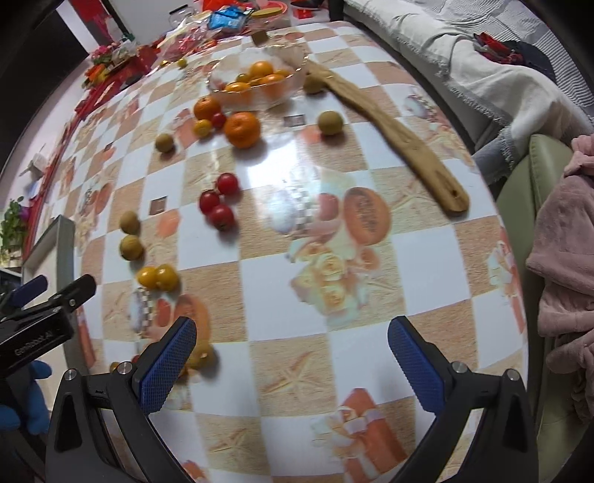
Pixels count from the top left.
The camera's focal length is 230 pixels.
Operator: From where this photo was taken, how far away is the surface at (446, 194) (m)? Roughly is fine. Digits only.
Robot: 0.16
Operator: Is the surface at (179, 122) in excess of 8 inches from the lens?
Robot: Yep.
